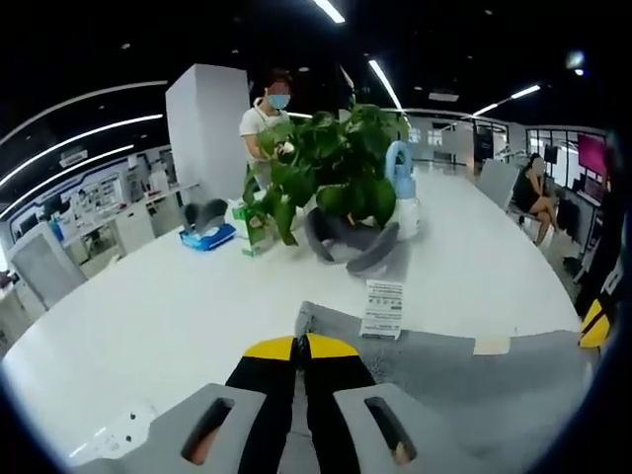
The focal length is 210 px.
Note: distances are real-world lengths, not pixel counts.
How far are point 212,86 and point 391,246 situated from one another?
336.8 centimetres

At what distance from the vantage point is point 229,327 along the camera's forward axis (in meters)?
0.26

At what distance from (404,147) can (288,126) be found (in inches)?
10.12

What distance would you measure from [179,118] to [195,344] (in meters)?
3.59

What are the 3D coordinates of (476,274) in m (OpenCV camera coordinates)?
(0.301, 0.061, 0.282)

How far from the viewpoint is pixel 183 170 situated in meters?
2.79

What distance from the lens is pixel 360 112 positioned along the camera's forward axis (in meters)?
0.37

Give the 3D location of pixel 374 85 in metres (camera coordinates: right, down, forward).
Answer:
(1.716, -3.986, 4.112)

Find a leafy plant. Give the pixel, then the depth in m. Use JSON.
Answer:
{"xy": [331, 168], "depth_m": 0.349}

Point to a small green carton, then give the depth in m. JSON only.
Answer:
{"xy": [247, 212], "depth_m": 0.408}

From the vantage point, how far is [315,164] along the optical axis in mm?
348

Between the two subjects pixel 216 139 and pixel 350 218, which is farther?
pixel 216 139

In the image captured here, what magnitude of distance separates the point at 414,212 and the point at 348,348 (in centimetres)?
37.4

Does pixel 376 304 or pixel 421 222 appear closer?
pixel 376 304

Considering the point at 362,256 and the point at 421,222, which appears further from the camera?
the point at 421,222

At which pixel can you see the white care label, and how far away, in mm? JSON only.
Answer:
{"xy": [382, 308], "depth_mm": 127}

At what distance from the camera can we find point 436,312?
0.23m

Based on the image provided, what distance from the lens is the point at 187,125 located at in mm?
2399

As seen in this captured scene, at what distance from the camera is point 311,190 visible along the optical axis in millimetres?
361

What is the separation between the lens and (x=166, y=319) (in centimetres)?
26.8
